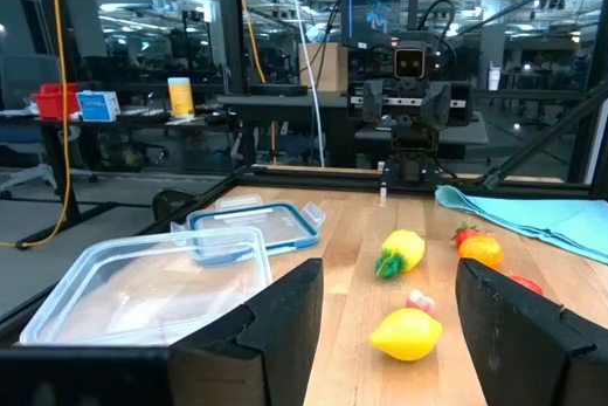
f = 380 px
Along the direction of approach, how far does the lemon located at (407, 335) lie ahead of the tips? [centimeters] 16.4 centimeters.
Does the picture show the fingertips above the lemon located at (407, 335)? Yes.
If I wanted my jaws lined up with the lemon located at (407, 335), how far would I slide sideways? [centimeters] Right: 3.0 centimeters.
